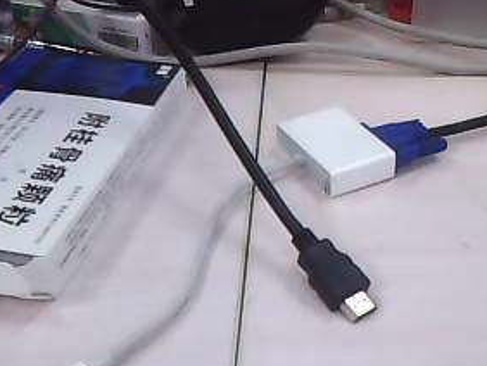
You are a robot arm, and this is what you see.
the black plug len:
2 inches
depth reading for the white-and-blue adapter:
16 inches
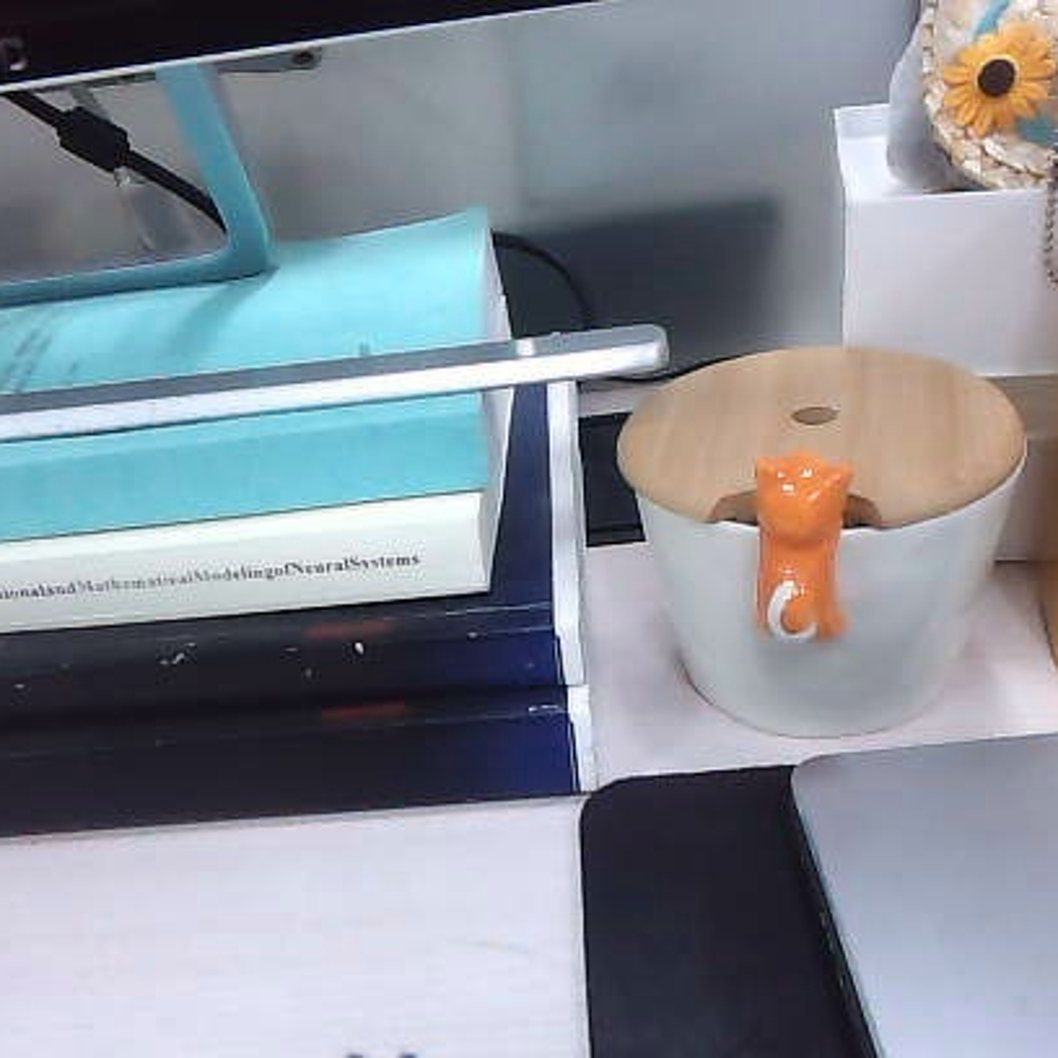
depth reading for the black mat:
10 inches
